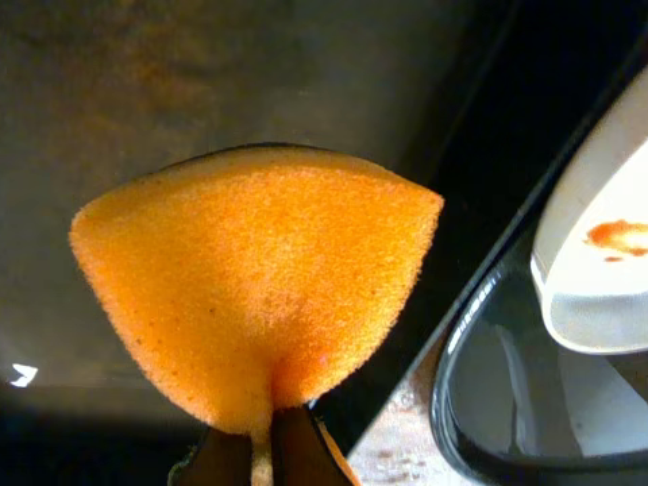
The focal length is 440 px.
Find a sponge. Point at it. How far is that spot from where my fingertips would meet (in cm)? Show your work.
Where the fingertips would meet: pixel (262, 399), depth ≈ 9.5 cm
Sponge: pixel (249, 254), depth ≈ 7.3 cm
Ahead = object depth − fingertip depth = 7.3 − 9.5 = -2.2 cm
Right of the fingertips ≈ -0.2 cm
Down from the fingertips ≈ -3.2 cm
Straight-line distance = √(ahead² + right² + down²) = √((-2.2)² + (-0.2)² + (-3.2)²) = 3.9 cm
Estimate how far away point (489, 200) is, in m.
0.133
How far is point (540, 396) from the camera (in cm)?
25.7
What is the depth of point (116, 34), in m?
0.124
